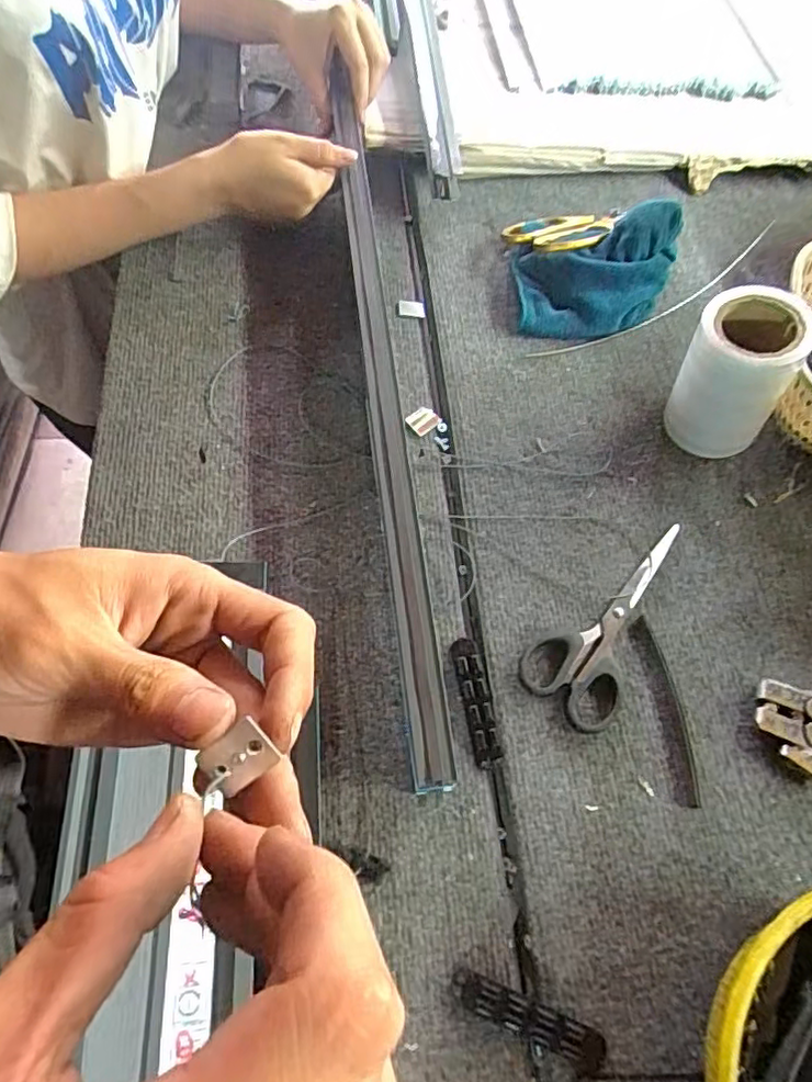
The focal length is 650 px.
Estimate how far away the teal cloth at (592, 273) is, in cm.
55.9
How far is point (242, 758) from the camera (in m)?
0.181
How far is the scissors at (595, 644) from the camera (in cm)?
43.7
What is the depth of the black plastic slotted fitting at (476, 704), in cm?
40.7
